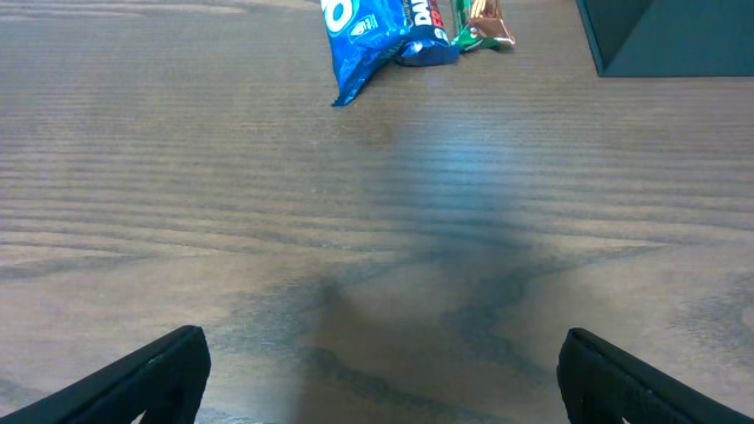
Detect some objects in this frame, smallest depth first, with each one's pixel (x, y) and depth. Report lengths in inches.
blue snack package: [364, 35], 7.7 in
dark green box: [626, 38], 8.2 in
dark blue snack package: [428, 44], 8.7 in
green brown candy wrapper: [480, 24], 8.9 in

